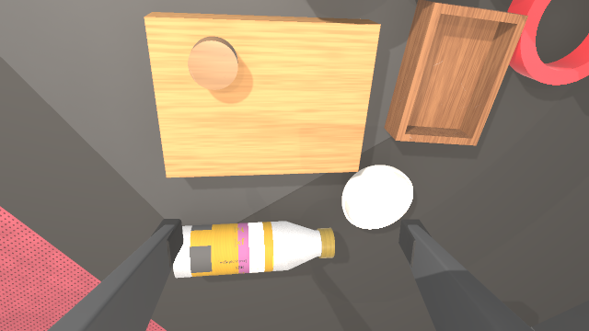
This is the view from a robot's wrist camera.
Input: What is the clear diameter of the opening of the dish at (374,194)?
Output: 6.8 cm.
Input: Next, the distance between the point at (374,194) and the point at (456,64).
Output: 14.3 cm.
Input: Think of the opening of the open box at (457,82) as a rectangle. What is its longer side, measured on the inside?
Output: 9.8 cm.
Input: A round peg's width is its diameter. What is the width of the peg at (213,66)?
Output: 3.4 cm.
